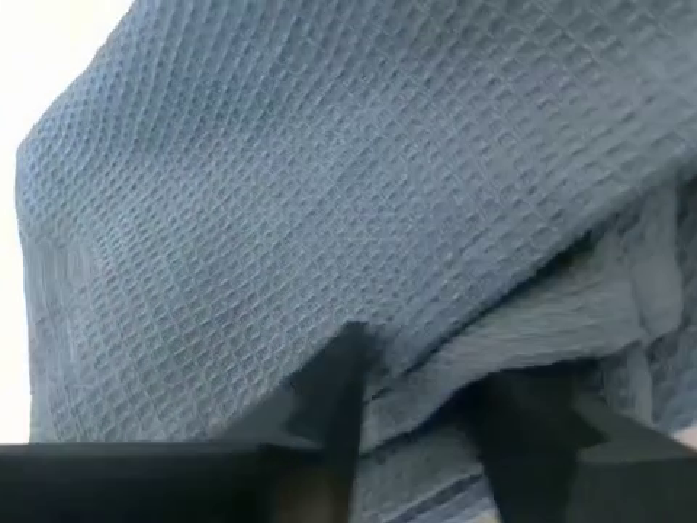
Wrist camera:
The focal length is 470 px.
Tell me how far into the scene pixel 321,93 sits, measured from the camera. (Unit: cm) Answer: roughly 11 cm
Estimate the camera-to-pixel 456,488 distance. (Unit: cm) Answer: roughly 10 cm
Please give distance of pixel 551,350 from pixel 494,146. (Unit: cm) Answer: roughly 4 cm
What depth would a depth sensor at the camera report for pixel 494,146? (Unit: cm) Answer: roughly 9 cm
